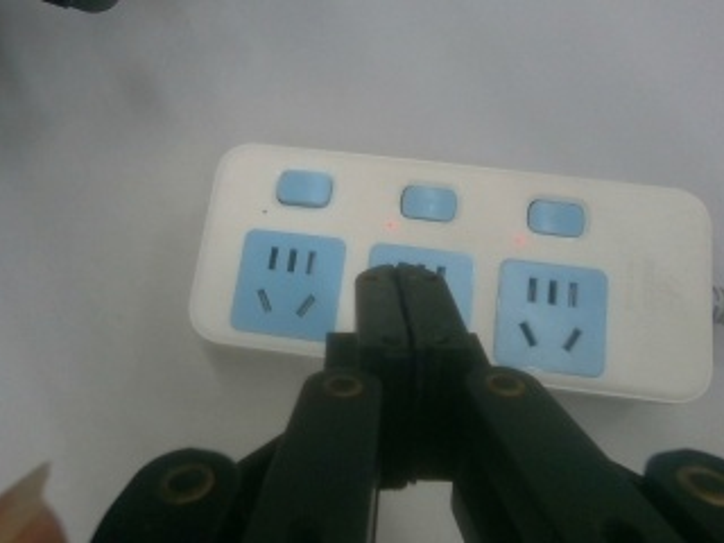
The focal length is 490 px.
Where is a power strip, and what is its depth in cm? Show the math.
Pixel: (571, 256)
Endpoints: (205, 237), (710, 301)
Span in the image = sqrt((710 - 205)^2 + (301 - 237)^2) = 509 px
True span: about 16.3 cm
Depth = focal length * true span / span in the image = 490 * 16.3 / 509 = 15.7 cm
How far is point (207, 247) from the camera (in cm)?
16.4
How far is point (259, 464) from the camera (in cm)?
6.5
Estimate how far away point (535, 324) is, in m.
0.15
